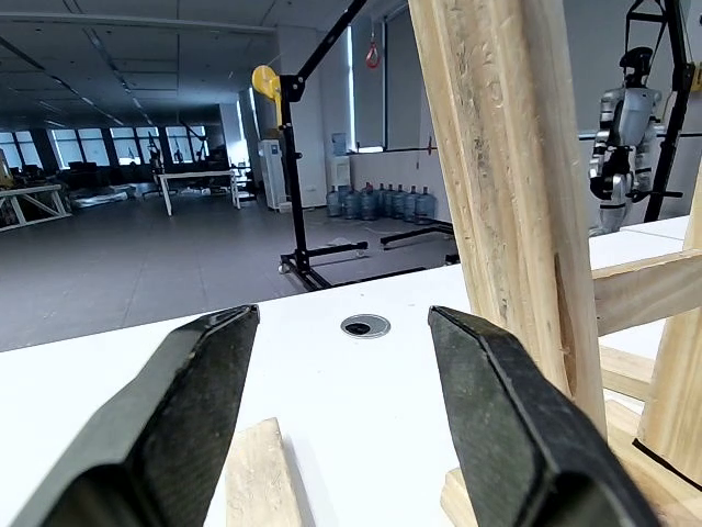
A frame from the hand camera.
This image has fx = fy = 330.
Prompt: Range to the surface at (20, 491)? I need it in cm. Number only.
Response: 21.0

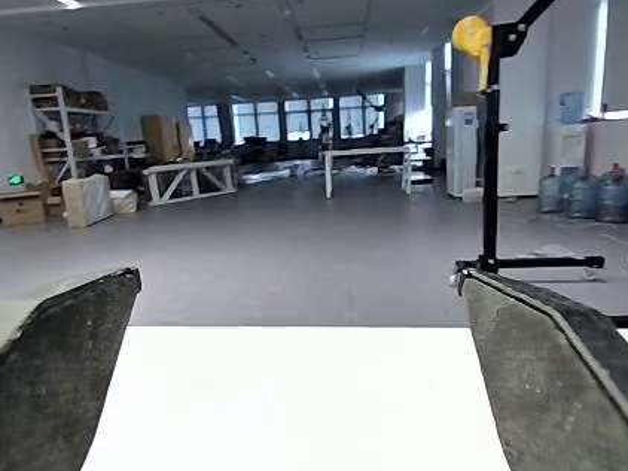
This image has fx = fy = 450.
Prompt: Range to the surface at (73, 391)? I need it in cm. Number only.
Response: 7.0

